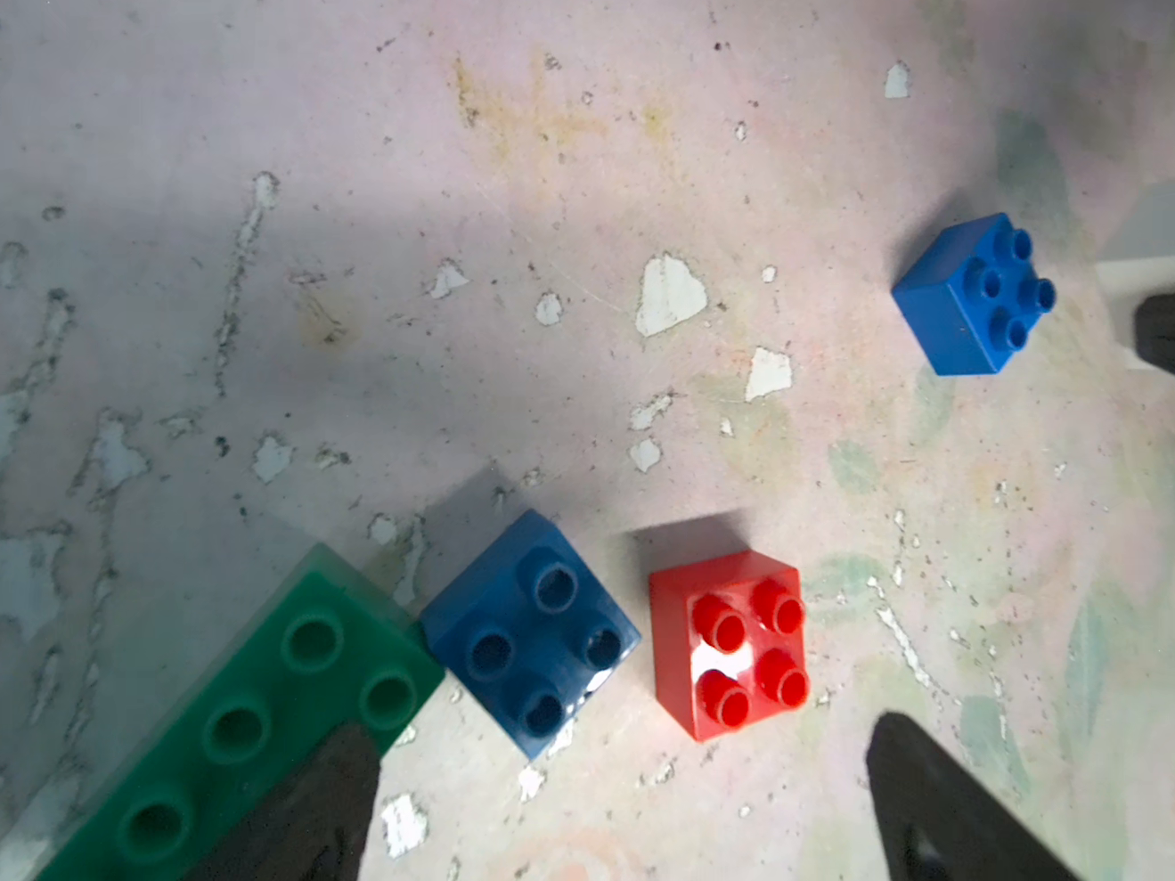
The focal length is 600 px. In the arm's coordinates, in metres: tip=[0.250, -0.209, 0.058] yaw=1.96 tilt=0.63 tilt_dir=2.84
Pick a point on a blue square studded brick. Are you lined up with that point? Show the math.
Blue square studded brick: at (975, 299)
Where the gripper would land if lowered straight down: (567, 659)
Error right in the picture ≈ 0.114 m
Error up in the picture ≈ 0.071 m
Picture right, in the arm's axes = (cos(yaw), sin(yaw)) = (cos(1.96), sin(1.96)) = (-0.379, 0.925)
Picture up, in the arm's axes = (-sin(yaw), cos(yaw)) = (-0.925, -0.379)
Move = error right × picture right + error up × picture up = 0.114 × (-0.379, 0.925) + 0.071 × (-0.925, -0.379) = (-0.109, 0.079) m
New position = tip + move = (0.250, -0.209) + (-0.109, 0.079) = (0.141, -0.130) m
Distance to move = √((-0.109)² + 0.079²) = 0.135 m
Lined up (within 0.02 m)? 0.135 ≥ 0.02, so no
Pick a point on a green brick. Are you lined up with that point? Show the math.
Green brick: at (328, 660)
Where the gripper would land if lowered straight down: (567, 659)
Error right in the picture ≈ -0.042 m
Error up in the picture ≈ 0.009 m
Picture right, in the arm's axes = (cos(yaw), sin(yaw)) = (cos(1.96), sin(1.96)) = (-0.379, 0.925)
Picture up, in the arm's axes = (-sin(yaw), cos(yaw)) = (-0.925, -0.379)
Move = error right × picture right + error up × picture up = -0.042 × (-0.379, 0.925) + 0.009 × (-0.925, -0.379) = (0.008, -0.042) m
New position = tip + move = (0.250, -0.209) + (0.008, -0.042) = (0.258, -0.251) m
Distance to move = √(0.008² + (-0.042)²) = 0.043 m
Lined up (within 0.02 m)? 0.043 ≥ 0.02, so no
